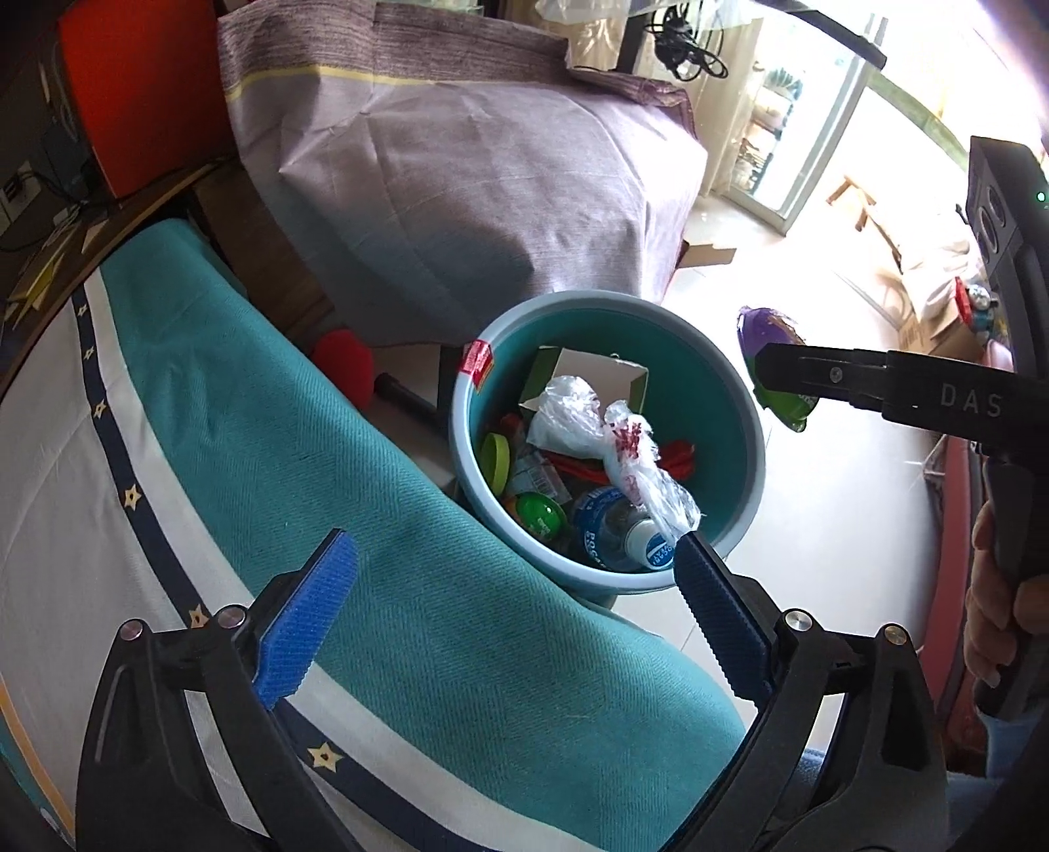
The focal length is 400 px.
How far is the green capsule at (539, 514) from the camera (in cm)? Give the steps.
Real span: about 4.4 cm
Edges: (519, 494), (558, 533)
Span in pixels = sqrt((558 - 519)^2 + (533 - 494)^2) = 55 px
Depth = focal length * real span / span in pixels = 400 * 4.4 / 55 = 32.0 cm
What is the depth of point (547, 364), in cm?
32.6
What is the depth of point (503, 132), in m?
0.33
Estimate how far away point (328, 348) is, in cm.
60.4
